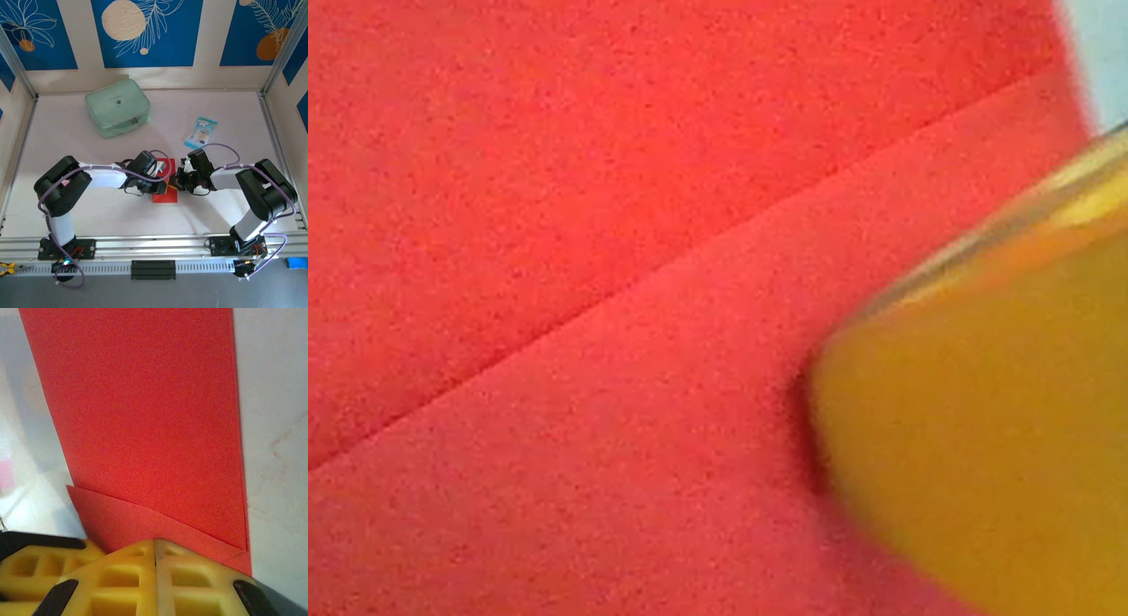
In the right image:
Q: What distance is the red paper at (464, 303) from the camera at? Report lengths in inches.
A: About 3.0 inches from the camera.
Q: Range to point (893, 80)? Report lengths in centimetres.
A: 9.0 centimetres from the camera.
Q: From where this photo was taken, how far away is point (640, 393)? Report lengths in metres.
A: It's roughly 0.082 metres from the lens.
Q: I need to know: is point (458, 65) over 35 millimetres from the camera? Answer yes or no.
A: yes
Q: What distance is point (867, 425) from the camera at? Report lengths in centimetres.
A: 8.0 centimetres.
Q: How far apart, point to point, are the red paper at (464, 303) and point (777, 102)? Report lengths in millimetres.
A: Estimated: 27 millimetres.
